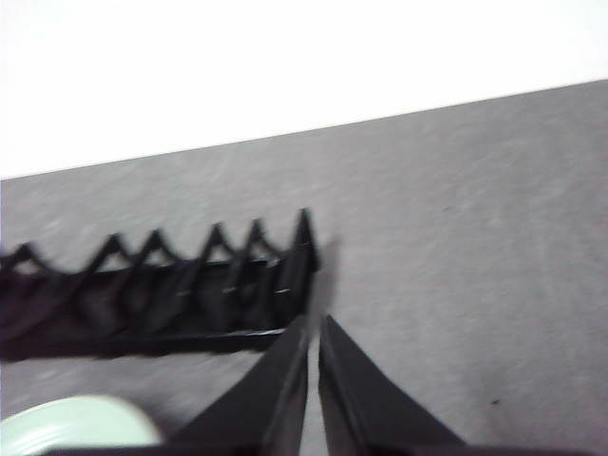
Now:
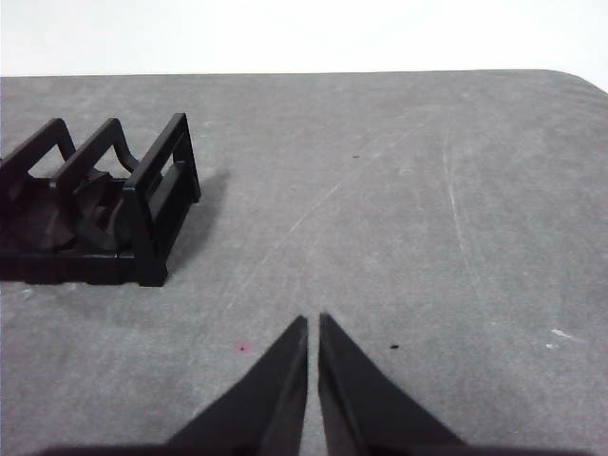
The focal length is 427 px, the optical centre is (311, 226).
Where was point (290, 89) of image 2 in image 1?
[379, 138]
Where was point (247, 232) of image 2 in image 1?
[362, 297]
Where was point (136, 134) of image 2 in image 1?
[260, 206]
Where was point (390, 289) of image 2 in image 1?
[488, 347]
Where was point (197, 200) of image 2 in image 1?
[318, 269]
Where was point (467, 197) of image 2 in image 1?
[556, 246]
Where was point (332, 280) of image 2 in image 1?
[438, 341]
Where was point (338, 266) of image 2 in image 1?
[441, 327]
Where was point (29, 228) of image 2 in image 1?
[211, 313]
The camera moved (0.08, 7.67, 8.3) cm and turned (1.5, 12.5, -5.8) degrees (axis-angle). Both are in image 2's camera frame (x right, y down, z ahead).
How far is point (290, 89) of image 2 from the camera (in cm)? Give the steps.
Same point in image 1: (379, 138)
Lens distortion: small
Corrected for the turn = (379, 138) rotated by (-1.5, -12.5, 5.8) degrees = (293, 153)
Parallax in y = 153 − 89 = 64 px
Pixels from centre = 153 − 226 = -73 px
Depth = (focal length × move down − pixels from centre × move ahead) ÷ parallax = (427 × 7.67 − (-73) × 8.3) ÷ 64 = (3275.09 − (-605.9)) ÷ 64 = 3880.99 ÷ 64 = 60.6 cm
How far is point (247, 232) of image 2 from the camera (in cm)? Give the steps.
Same point in image 1: (362, 297)
Lens distortion: small
Corrected for the turn = (362, 297) rotated by (-1.5, -12.5, 5.8) degrees = (261, 309)
Parallax in y = 309 − 232 = 77 px
Pixels from centre = 309 − 226 = 83 px
Depth = (focal length × move down − pixels from centre × move ahead) ÷ parallax = (427 × 7.67 − 83 × 8.3) ÷ 77 = (3275.09 − 688.9) ÷ 77 = 2586.19 ÷ 77 = 33.6 cm
